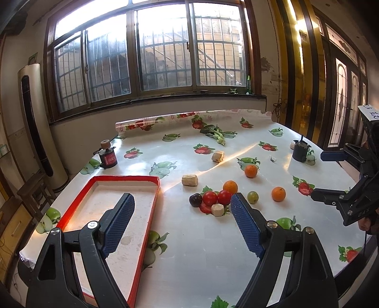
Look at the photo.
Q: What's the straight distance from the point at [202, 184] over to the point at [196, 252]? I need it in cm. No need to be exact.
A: ~18cm
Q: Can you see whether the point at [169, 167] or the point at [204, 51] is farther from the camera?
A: The point at [204, 51]
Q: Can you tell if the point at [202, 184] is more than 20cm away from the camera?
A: Yes
